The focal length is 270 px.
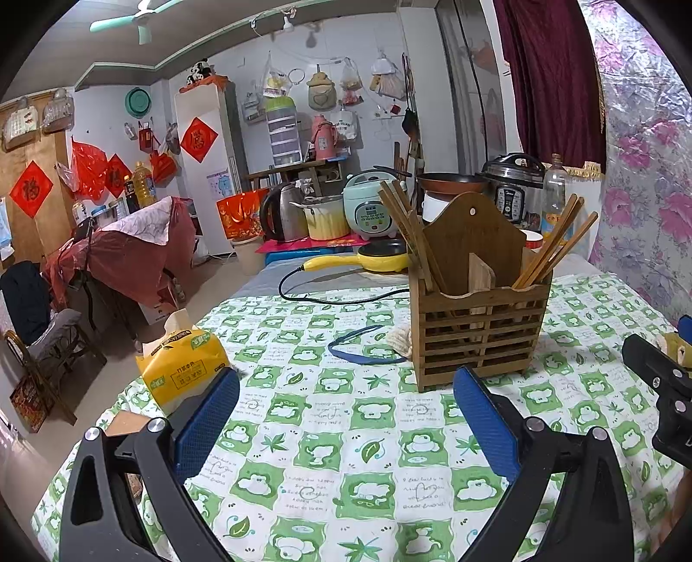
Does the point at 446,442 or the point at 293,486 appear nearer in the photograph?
the point at 293,486

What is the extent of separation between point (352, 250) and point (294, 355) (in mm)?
582

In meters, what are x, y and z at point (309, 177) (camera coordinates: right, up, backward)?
(-0.297, 0.922, -1.928)

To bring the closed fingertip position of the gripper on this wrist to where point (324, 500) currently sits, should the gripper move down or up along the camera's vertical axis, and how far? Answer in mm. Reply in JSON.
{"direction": "down", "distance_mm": 132}

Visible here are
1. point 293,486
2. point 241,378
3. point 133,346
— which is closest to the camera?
point 293,486

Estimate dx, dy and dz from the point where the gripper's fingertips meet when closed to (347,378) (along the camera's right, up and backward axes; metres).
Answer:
(0.000, -0.064, -0.176)

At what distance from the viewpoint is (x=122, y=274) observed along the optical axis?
3.443 feet

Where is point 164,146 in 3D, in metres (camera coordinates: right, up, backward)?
(-1.910, 1.551, -1.975)

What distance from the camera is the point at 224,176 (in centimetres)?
200.3

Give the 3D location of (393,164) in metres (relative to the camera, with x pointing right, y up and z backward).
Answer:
(0.413, 1.165, -2.146)

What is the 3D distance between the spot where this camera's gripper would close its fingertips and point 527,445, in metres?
0.093

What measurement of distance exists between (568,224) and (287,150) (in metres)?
2.104

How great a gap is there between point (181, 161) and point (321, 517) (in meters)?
3.043

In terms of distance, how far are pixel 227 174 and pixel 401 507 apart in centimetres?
246.5

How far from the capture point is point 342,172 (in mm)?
1972

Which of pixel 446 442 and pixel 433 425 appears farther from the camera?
pixel 433 425

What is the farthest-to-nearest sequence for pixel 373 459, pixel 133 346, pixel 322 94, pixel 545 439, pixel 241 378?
1. pixel 322 94
2. pixel 133 346
3. pixel 241 378
4. pixel 373 459
5. pixel 545 439

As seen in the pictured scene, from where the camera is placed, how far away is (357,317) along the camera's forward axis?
435 mm

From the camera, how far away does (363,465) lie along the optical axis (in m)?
0.197

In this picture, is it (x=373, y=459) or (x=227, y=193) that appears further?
(x=227, y=193)

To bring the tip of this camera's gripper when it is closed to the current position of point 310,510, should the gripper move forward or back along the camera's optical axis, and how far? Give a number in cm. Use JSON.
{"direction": "forward", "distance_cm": 2.9}

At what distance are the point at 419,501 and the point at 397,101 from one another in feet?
8.246

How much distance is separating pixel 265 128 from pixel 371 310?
236.9cm

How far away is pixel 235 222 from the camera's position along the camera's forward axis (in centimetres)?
184.1

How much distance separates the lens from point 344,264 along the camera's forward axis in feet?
2.114

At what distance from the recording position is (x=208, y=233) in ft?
7.710

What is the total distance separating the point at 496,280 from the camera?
27.2 centimetres
